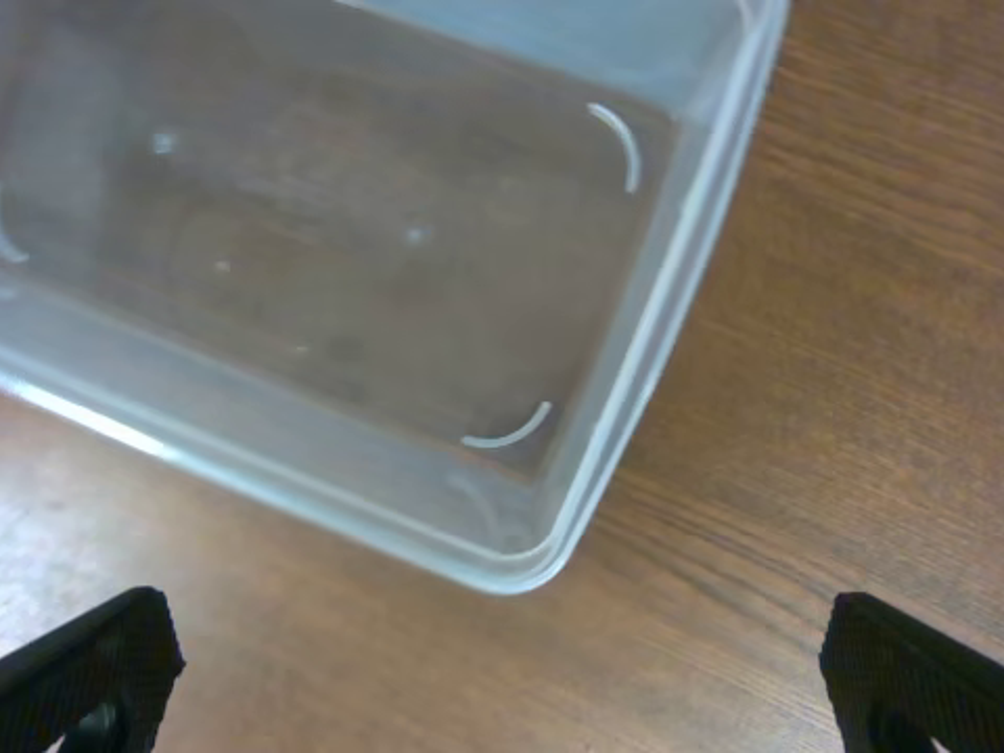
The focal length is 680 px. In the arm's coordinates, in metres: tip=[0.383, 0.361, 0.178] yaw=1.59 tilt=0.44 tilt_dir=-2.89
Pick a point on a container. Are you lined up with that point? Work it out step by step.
Container: pixel (300, 231)
Spot straight below the gripper: (543, 455)
Offset right in the picture ≈ -0.107 m
Offset up in the picture ≈ 0.096 m
Picture right, in the arm's axes = (cos(yaw), sin(yaw)) = (cos(1.59), sin(1.59)) = (-0.019, 1.000)
Picture up, in the arm's axes = (-sin(yaw), cos(yaw)) = (-1.000, -0.019)
Move = offset right × picture right + offset up × picture up = -0.107 × (-0.019, 1.000) + 0.096 × (-1.000, -0.019) = (-0.094, -0.109) m
Goal = tip + move = (0.383, 0.361) + (-0.094, -0.109) = (0.289, 0.252) m
Length of the move = √((-0.094)² + (-0.109)²) = 0.144 m
Lined up (within 0.02 m)? 0.144 ≥ 0.02, so no
